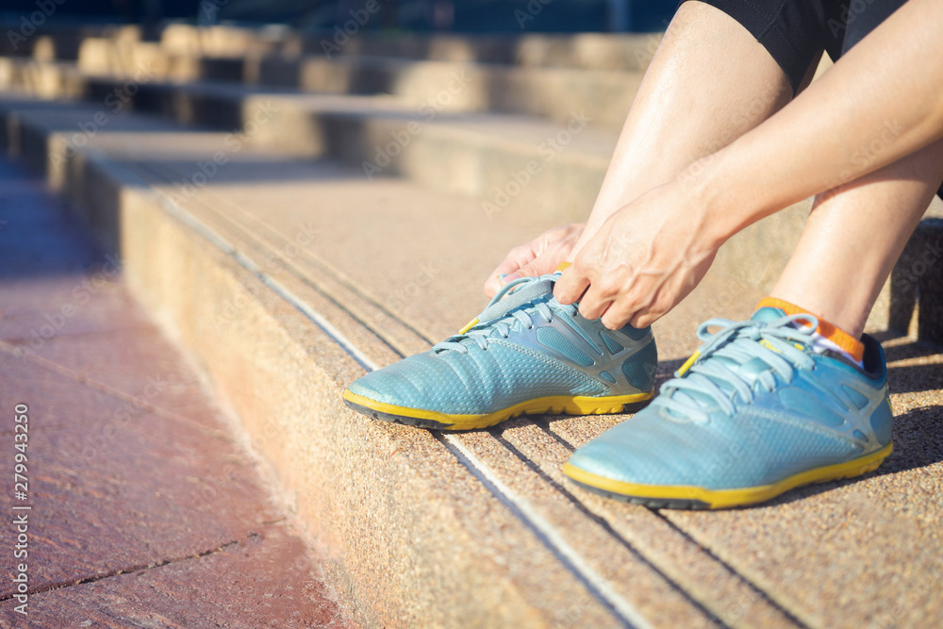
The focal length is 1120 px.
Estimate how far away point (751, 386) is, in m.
0.888
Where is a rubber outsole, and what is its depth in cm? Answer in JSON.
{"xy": [719, 497], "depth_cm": 83.9}
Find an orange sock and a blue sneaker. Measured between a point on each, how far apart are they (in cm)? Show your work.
Orange sock: pixel (823, 332), depth ≈ 90.6 cm
Blue sneaker: pixel (745, 421), depth ≈ 86.9 cm
Gap in the image plane ≈ 10.0 cm
Depth gap = 90.6 - 86.9 = 3.7 cm
Distance = √(gap in the image plane² + depth gap²) = √(10.0² + 3.7²) = 10.7 cm
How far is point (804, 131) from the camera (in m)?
0.854
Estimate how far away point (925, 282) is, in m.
1.243
